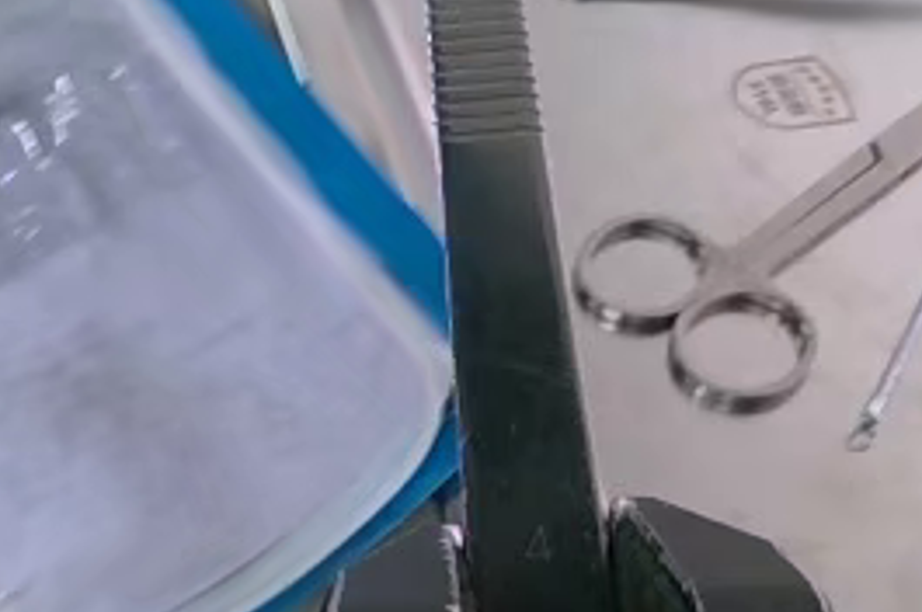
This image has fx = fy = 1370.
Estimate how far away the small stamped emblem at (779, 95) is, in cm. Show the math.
Real span ≈ 2.3 cm
Edges: (736, 100), (847, 88)
Span in pixels = √((847 − 736)² + (100 − 88)²) = 112 px
Distance from the camera = focal length × real span ÷ span in pixels = 1370 × 2.3 ÷ 112 = 28.1 cm
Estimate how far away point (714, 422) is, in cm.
22.7
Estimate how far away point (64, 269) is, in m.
0.23
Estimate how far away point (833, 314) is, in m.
0.24
